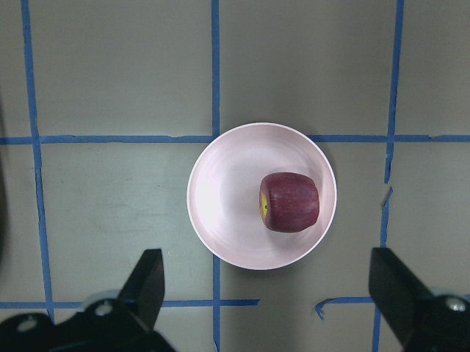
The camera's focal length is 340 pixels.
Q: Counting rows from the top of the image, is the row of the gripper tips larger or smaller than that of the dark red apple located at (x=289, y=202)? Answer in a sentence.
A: The row number is larger for the gripper tips.
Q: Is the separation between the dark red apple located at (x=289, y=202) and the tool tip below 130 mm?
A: No
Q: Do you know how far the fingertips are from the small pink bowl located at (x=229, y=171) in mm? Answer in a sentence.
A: That's about 305 mm.
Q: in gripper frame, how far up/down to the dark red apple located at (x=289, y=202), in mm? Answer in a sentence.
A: The gripper should go 41 mm down.
